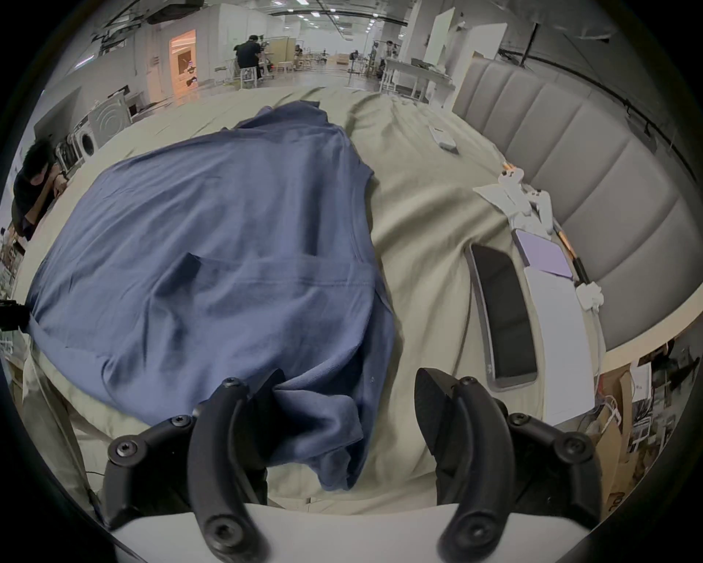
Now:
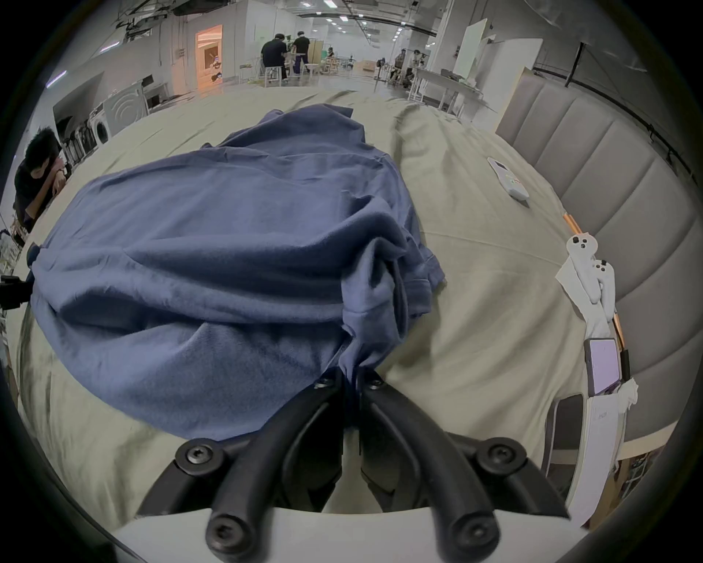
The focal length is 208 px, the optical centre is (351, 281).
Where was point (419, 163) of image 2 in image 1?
[366, 131]
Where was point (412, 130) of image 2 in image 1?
[366, 112]
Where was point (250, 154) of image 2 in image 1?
[257, 132]
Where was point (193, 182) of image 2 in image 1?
[219, 149]
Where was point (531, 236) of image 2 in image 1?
[452, 167]
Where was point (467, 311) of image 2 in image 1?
[385, 190]
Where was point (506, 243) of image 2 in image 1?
[424, 167]
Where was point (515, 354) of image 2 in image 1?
[424, 212]
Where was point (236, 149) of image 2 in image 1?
[246, 130]
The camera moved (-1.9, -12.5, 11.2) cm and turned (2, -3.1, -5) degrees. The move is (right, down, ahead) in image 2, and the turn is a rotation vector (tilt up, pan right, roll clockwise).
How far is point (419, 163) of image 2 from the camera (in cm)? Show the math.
In image 1: (366, 131)
Lens distortion: too large to triangulate
Depth by eye ~ 24.1 cm
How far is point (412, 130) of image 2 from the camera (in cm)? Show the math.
In image 1: (366, 112)
Lens distortion: too large to triangulate
Depth by eye ~ 32.0 cm
